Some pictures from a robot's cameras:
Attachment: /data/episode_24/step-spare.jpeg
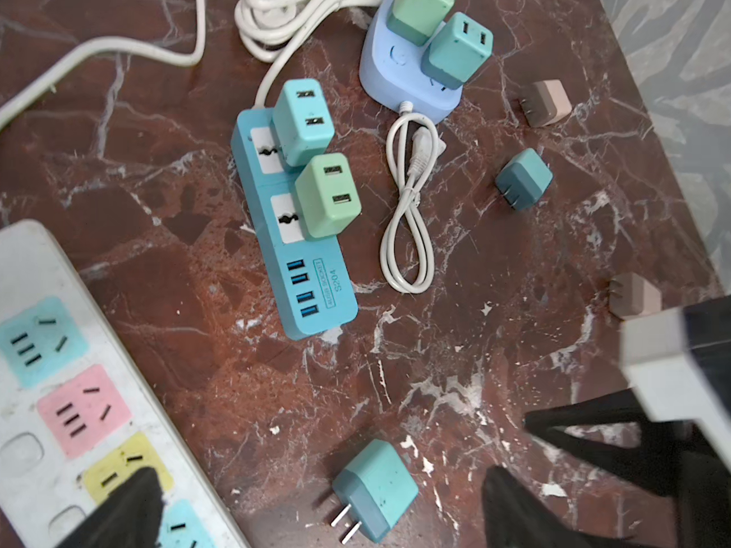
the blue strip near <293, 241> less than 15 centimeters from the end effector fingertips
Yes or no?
no
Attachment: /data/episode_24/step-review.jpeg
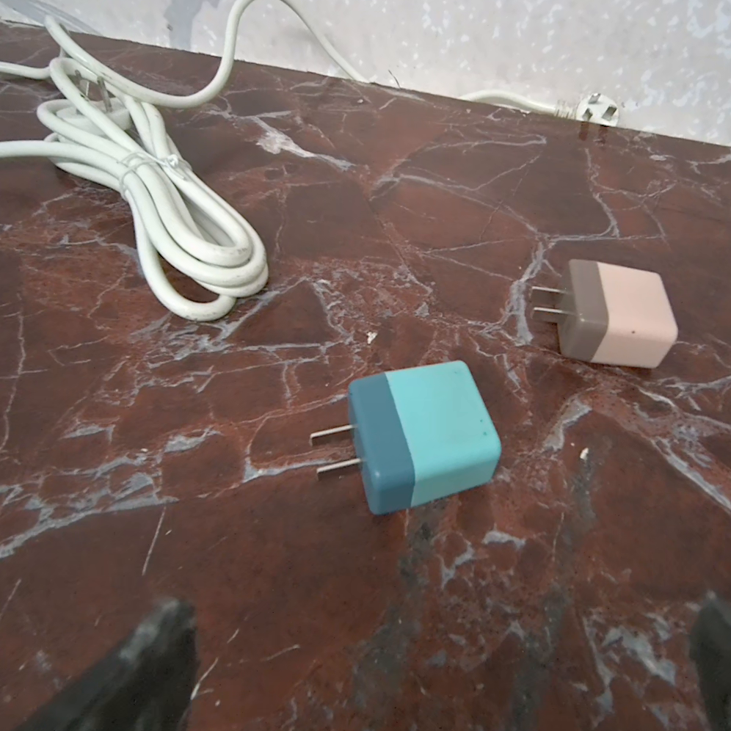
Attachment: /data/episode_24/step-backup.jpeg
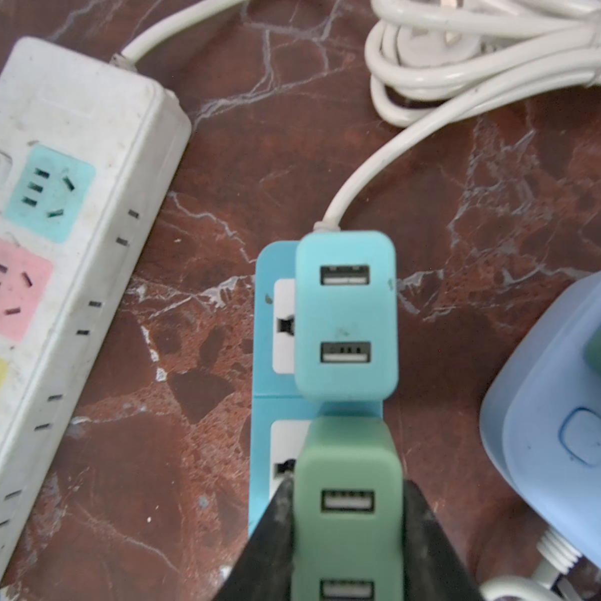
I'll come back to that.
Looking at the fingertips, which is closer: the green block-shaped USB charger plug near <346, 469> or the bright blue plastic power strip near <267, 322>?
the green block-shaped USB charger plug
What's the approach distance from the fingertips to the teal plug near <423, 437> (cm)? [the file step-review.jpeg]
about 7.2 centimeters
